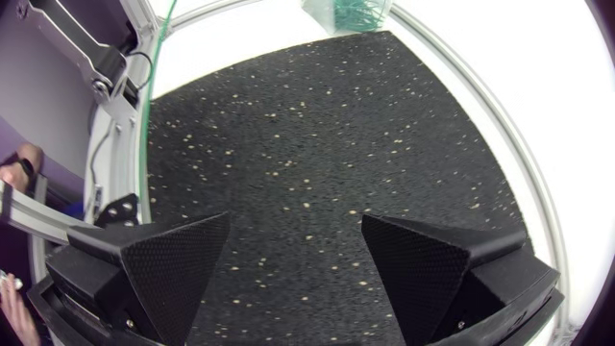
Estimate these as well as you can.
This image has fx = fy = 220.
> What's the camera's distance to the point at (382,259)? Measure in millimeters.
81 mm
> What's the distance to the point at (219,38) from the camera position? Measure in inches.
19 in
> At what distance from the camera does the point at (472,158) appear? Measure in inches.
11 in
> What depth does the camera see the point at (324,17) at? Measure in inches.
17 in
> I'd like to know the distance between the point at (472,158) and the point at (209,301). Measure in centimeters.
45 cm
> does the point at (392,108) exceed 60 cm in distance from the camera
no
